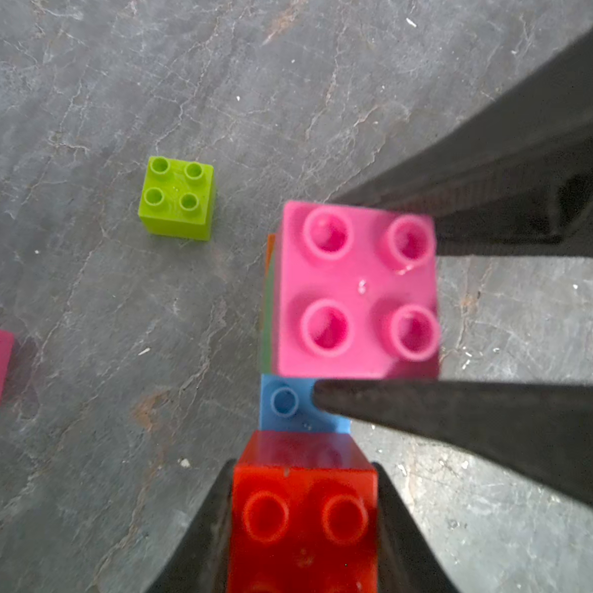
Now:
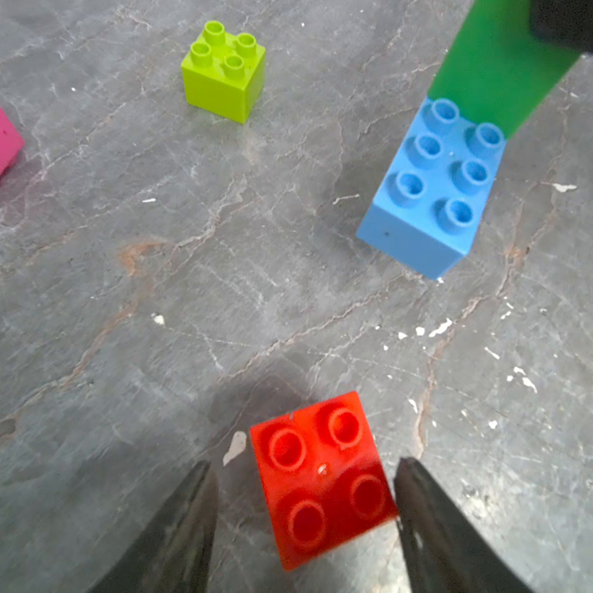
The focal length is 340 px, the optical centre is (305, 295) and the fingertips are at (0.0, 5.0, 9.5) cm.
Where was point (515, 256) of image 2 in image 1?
[469, 304]
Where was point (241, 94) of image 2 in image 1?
[202, 227]
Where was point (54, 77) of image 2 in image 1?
[14, 243]
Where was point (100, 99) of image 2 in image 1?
[66, 255]
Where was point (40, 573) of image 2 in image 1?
out of view
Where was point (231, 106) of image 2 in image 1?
[193, 233]
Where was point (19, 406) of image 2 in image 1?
[96, 573]
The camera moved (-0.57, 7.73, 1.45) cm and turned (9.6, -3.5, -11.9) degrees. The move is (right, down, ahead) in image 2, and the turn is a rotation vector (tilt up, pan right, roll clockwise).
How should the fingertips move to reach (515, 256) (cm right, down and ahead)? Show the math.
Match in image 1: (469, 304)
Lens distortion: small
Without the rotation = (469, 304) rotated by (-9.6, 3.5, 11.9) degrees = (488, 401)
Parallax in y = 401 - 256 = 145 px
Pixels from centre = 401 - 295 = 106 px
Depth = (focal length * move down - pixels from centre * move ahead) / parallax = (340 * 7.73 - 106 * 1.45) / 145 = (2628.2 - 153.7) / 145 = 2474.5 / 145 = 17.1 cm
Right of the camera ~ 10.6 cm
Down from the camera ~ -1.8 cm
From the fingertips = (right, down, depth) - fingertips = (10.6, -1.8, 17.1) - (0.0, 5.0, 9.5) = (10.6, -6.8, 7.6) cm
If I closed now, would that point be between the fingertips? no
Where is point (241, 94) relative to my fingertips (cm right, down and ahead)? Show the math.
Match in image 1: (202, 227)
Lens distortion: small
Without the rotation = (202, 227) rotated by (-9.6, 3.5, 11.9) degrees = (236, 268)
Parallax in y = 268 - 94 = 174 px
Pixels from centre = 268 - 295 = -27 px
Depth = (focal length * move down - pixels from centre * move ahead) / parallax = (340 * 7.73 - (-27) * 1.45) / 174 = (2628.2 - (-39.15)) / 174 = 2667.35 / 174 = 15.3 cm
Right of the camera ~ -2.9 cm
Down from the camera ~ -8.5 cm
From the fingertips = (right, down, depth) - fingertips = (-2.9, -8.5, 15.3) - (0.0, 5.0, 9.5) = (-2.9, -13.5, 5.8) cm
If I closed now, would that point be between the fingertips? no
